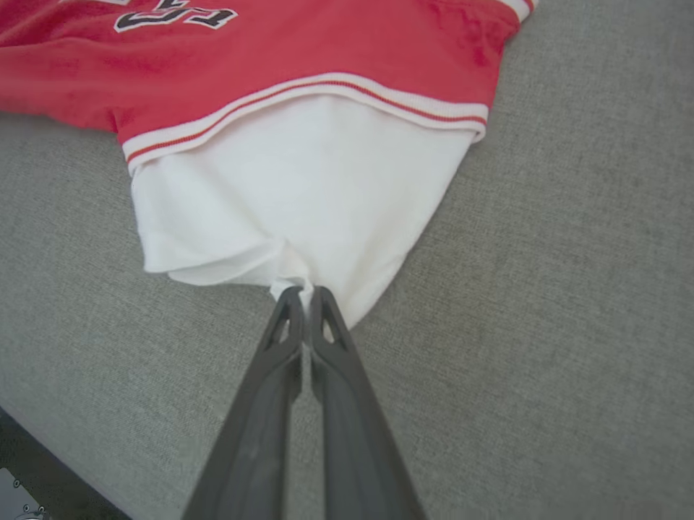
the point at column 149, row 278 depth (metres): 0.151
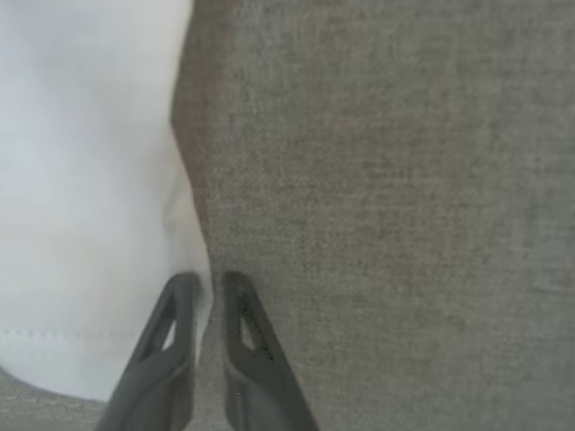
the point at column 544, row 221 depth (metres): 0.085
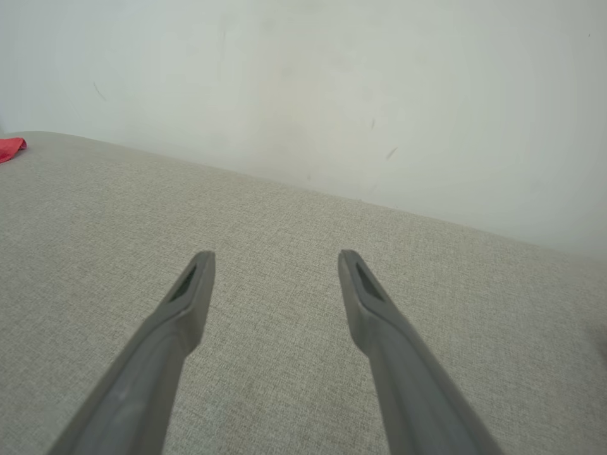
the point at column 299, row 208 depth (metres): 0.303
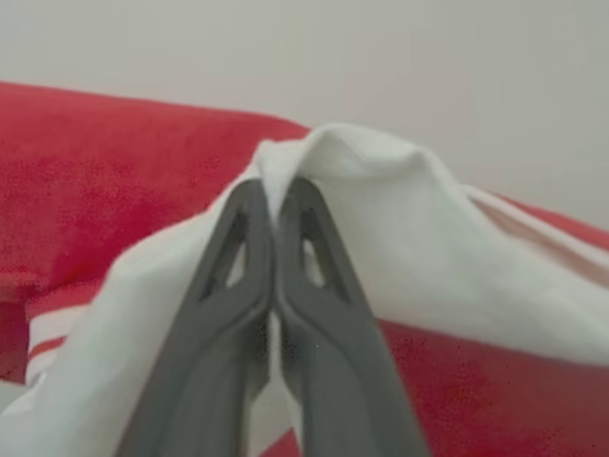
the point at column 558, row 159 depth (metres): 0.300
